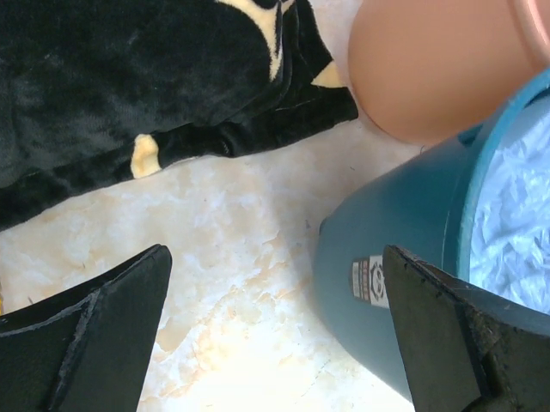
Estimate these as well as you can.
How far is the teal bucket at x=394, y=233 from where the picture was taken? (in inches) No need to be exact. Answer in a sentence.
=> In this image, the depth of the teal bucket at x=394, y=233 is roughly 8 inches.
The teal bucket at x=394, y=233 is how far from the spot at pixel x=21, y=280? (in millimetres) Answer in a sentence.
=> A string stretched from the spot at pixel x=21, y=280 to the teal bucket at x=394, y=233 would measure 349 millimetres.
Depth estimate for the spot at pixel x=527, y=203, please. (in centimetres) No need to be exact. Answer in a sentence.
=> The spot at pixel x=527, y=203 is at a depth of 22 centimetres.
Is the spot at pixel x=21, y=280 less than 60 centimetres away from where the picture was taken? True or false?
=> True
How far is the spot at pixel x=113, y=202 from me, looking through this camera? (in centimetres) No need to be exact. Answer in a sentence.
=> In this image, the depth of the spot at pixel x=113, y=202 is roughly 39 centimetres.
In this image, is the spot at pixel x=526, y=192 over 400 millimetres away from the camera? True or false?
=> False
